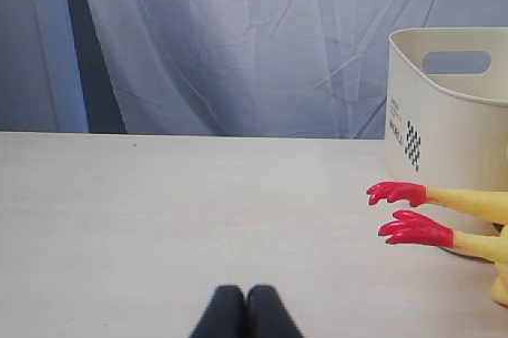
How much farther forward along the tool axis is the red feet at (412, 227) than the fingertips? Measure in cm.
21.9
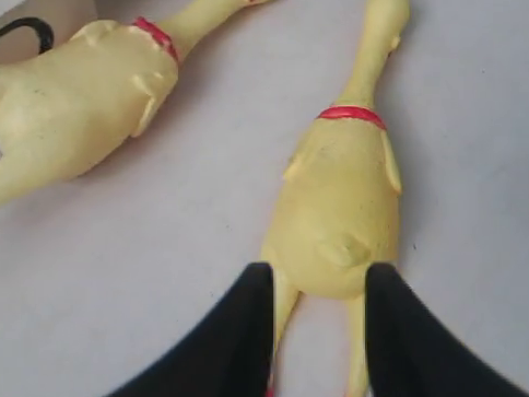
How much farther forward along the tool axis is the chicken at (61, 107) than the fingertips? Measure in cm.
21.5
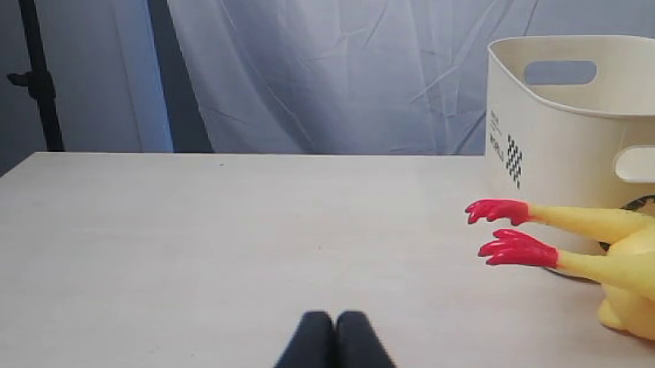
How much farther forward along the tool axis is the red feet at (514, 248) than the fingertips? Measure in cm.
21.9
